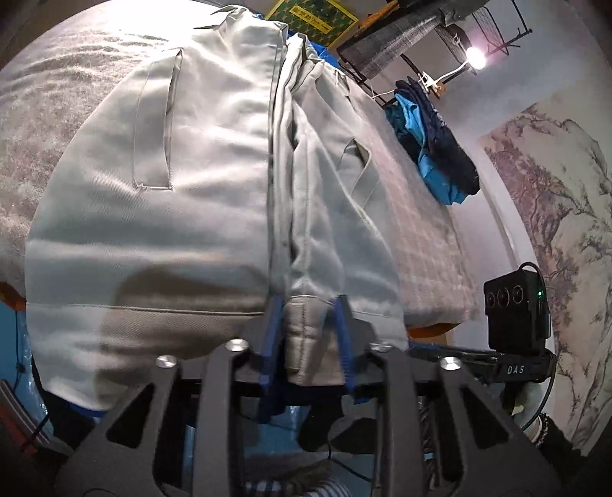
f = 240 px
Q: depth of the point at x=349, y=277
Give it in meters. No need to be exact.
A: 0.15 meters
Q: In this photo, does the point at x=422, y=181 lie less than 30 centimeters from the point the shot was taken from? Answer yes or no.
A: no
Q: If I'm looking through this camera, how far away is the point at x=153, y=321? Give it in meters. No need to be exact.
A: 0.08 meters
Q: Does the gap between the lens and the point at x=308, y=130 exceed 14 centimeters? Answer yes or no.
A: yes
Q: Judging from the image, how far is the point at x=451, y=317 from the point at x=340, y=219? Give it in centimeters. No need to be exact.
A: 33 centimeters
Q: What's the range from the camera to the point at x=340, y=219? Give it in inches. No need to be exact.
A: 6 inches
